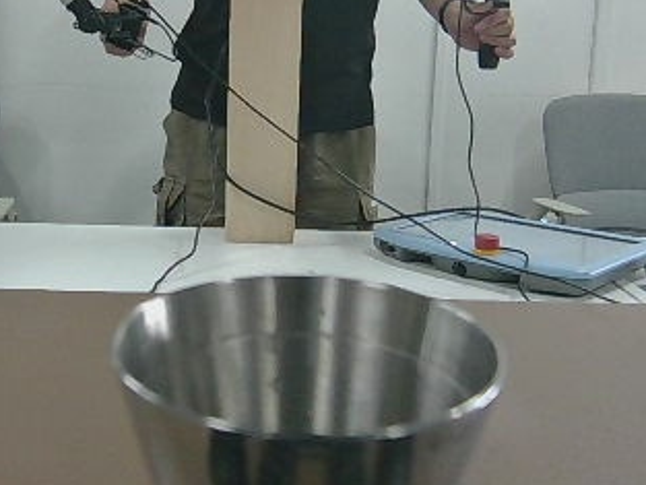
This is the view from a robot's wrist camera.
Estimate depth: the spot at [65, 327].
60.7 centimeters

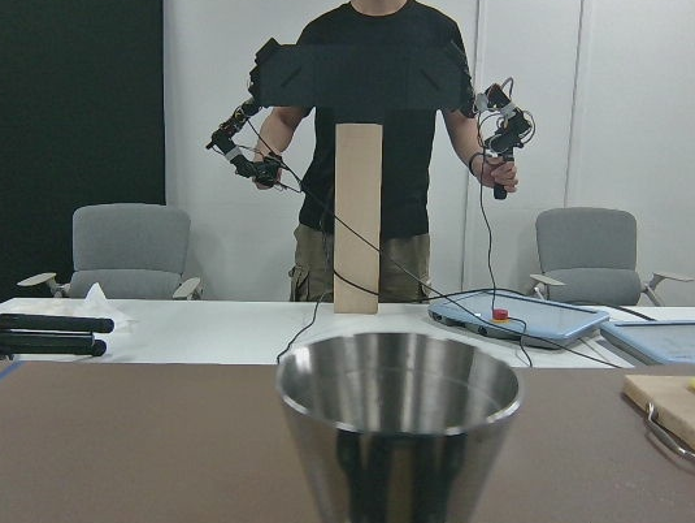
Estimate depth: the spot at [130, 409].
55.1 centimeters

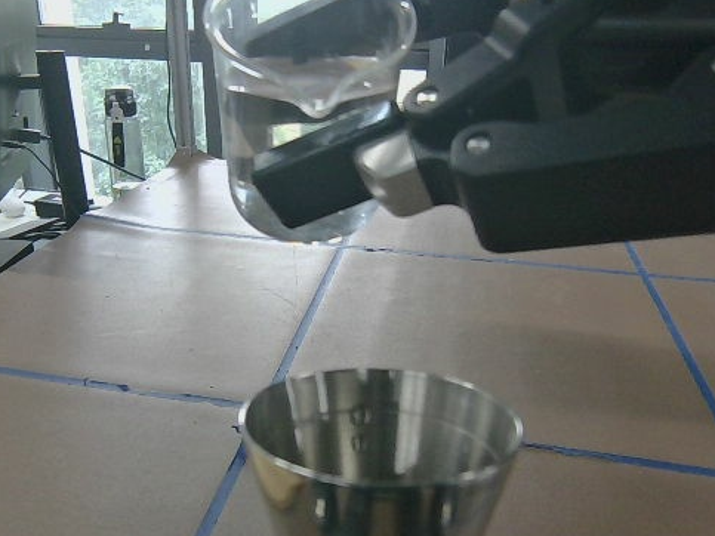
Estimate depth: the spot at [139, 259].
89.8 centimeters

